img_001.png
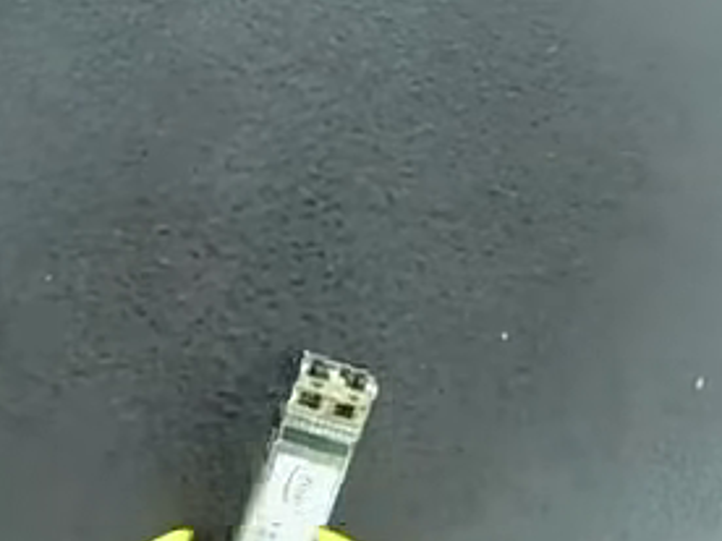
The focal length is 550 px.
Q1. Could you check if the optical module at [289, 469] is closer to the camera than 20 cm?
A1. Yes.

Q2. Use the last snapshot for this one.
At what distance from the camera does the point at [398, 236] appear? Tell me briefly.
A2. 10.6 cm, roughly.

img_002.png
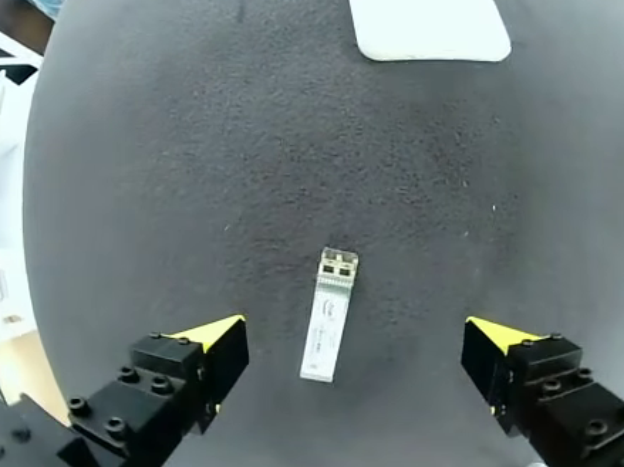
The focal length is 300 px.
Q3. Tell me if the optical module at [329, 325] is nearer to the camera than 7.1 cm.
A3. No.

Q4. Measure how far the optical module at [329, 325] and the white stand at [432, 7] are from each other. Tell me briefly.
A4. Straight line: 16.1 cm.

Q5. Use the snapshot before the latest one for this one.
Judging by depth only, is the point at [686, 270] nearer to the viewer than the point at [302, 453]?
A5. No.

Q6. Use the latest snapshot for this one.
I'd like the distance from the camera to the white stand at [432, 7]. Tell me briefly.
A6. I'd estimate 11.1 cm.

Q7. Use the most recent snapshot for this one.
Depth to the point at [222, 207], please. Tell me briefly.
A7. Maybe 12.6 cm.

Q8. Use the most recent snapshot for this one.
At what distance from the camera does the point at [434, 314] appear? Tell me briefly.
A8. 12.1 cm from the camera.

